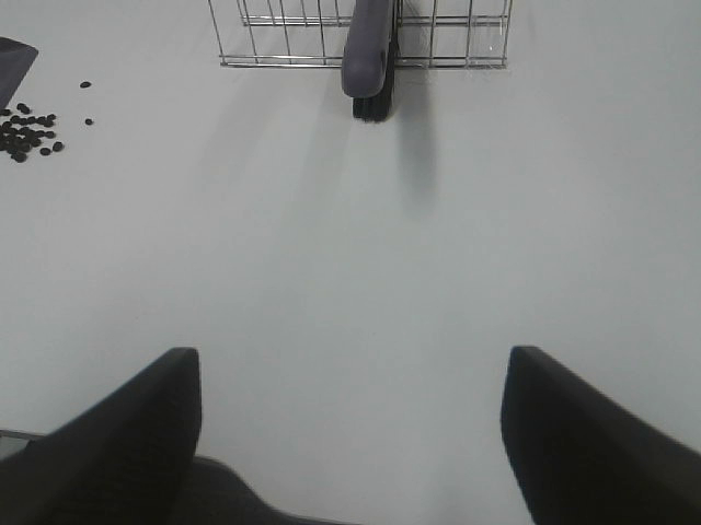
[INFO] fingertips to the brush handle at (366, 51) along approach axis: 27 cm
[INFO] shift to point the gripper at the brush handle at (366, 51): Right by 2 cm; up by 6 cm
